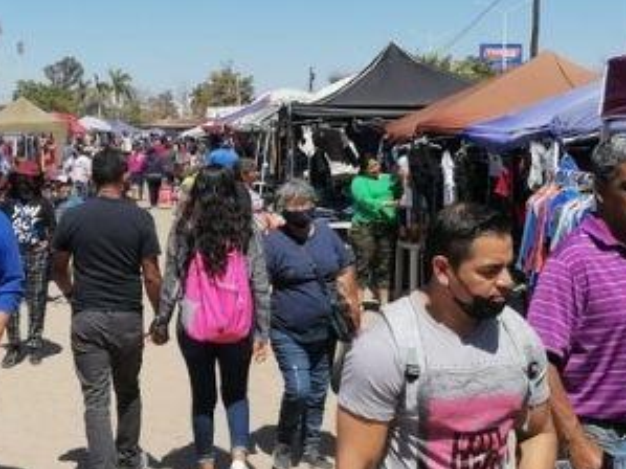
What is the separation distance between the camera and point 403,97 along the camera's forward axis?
15.5 meters

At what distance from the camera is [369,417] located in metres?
2.52

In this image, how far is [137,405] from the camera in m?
5.94

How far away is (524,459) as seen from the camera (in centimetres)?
279

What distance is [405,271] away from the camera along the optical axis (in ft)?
43.8

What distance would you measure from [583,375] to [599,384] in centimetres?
6

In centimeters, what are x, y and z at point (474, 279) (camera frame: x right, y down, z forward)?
(36, 10, 255)

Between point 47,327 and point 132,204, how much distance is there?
6.52 metres

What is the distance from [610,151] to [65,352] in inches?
304

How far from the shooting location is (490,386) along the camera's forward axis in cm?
260

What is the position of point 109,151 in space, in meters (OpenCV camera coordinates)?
(-1.07, -0.44, 5.68)

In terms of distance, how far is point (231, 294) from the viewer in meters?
5.50

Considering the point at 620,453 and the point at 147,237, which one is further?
the point at 147,237

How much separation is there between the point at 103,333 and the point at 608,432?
284 cm

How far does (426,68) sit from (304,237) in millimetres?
10624

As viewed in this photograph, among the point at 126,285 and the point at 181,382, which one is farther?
the point at 181,382

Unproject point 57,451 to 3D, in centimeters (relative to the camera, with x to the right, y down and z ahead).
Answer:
(-164, 139, 680)

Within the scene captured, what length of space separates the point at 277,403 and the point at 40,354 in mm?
2869

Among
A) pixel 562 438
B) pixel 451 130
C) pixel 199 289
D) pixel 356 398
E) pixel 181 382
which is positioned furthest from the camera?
pixel 451 130

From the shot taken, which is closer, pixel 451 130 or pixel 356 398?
pixel 356 398

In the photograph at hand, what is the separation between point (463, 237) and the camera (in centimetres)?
256

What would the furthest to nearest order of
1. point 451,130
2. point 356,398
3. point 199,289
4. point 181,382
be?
point 451,130 > point 181,382 > point 199,289 > point 356,398

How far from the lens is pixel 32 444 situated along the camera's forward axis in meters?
6.94
